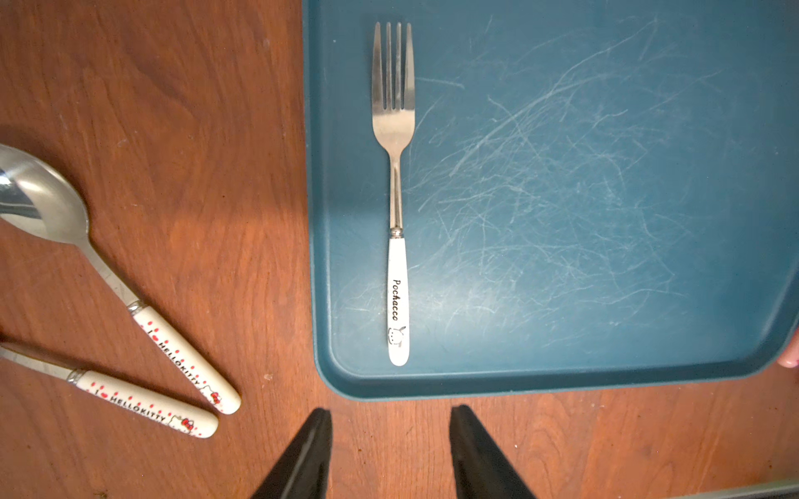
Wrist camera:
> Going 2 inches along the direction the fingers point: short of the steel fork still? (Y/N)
Y
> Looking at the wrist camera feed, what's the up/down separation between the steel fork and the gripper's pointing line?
The gripper's vertical error to the steel fork, expressed in its own frame, is 3.5 inches up.
